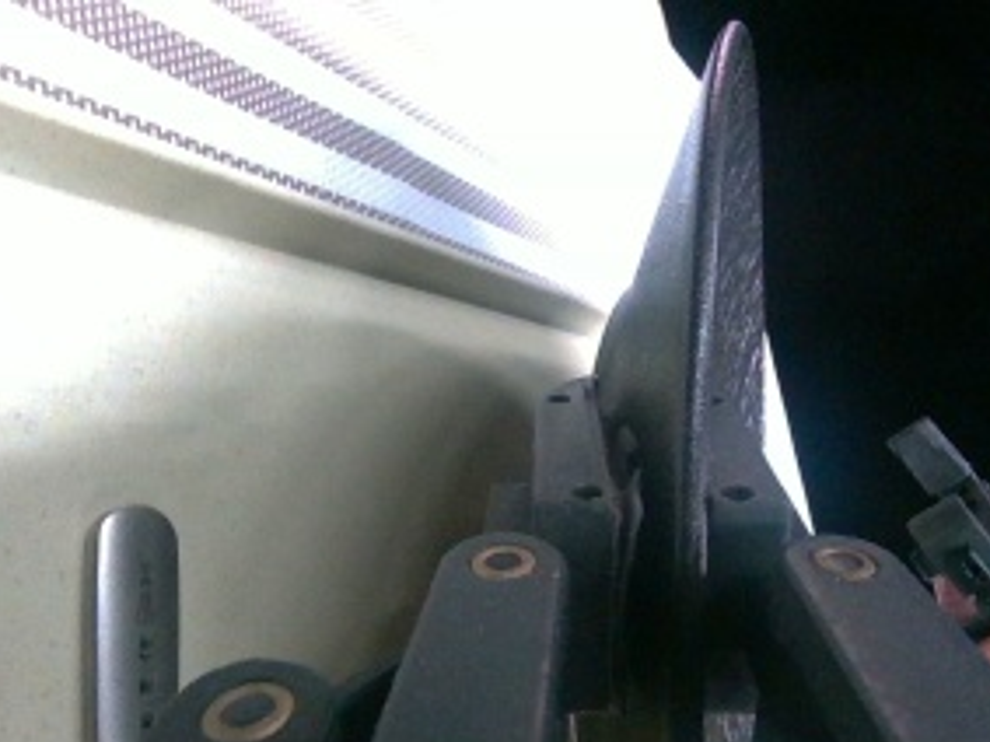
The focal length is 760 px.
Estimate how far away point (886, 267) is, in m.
1.16
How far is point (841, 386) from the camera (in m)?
1.20
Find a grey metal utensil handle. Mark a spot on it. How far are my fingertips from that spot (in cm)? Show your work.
Where the fingertips would meet: pixel (621, 471), depth ≈ 11.4 cm
Grey metal utensil handle: pixel (134, 631), depth ≈ 10.9 cm
Forward = object depth - fingertip depth = 10.9 - 11.4 = -0.5 cm
Right of the fingertips ≈ -7.1 cm
Down from the fingertips ≈ 2.3 cm
Distance = √(forward² + right² + down²) = √((-0.5)² + (-7.1)² + 2.3²) = 7.5 cm
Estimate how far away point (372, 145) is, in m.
0.19
